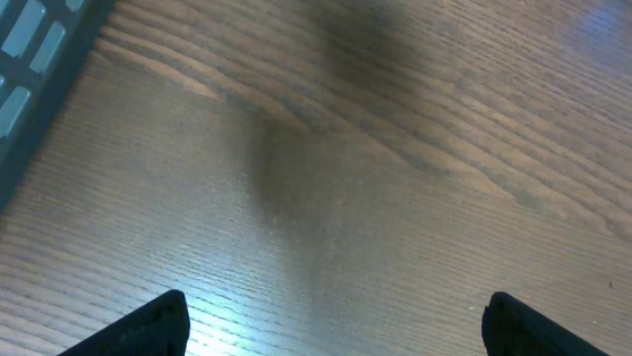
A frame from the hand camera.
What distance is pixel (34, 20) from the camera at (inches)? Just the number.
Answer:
6.6
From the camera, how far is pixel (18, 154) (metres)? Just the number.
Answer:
0.208
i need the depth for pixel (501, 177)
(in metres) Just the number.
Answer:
0.266
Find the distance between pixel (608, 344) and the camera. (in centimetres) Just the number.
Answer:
26.3
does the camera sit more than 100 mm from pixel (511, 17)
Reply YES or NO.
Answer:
YES
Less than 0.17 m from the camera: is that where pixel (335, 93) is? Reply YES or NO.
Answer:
NO
